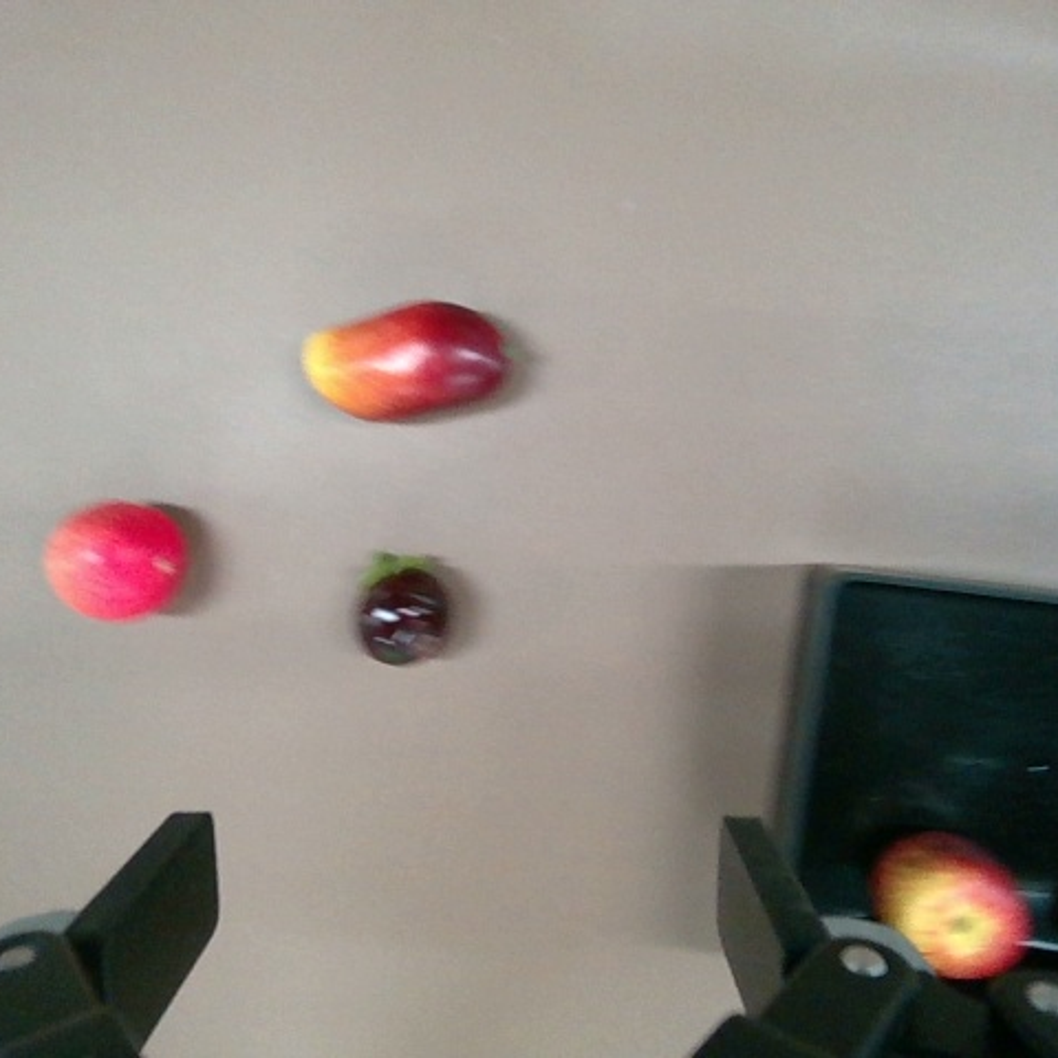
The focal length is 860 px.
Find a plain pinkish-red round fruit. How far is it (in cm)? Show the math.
Position in the image: (115, 563)
Edges: (116, 501), (116, 620)
Apparent span = 620 - 501 = 119 px
True span: about 7.4 cm
Distance from the camera = focal length * true span / apparent span = 860 * 7.4 / 119 = 53.5 cm
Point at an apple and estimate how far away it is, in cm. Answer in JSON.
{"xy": [953, 902], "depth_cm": 45.9}
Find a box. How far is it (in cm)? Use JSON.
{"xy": [957, 662], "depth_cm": 50.7}
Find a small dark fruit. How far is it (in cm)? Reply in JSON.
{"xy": [406, 611], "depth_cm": 50.3}
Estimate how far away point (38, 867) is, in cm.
62.2
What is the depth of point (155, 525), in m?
0.532
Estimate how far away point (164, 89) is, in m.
0.540
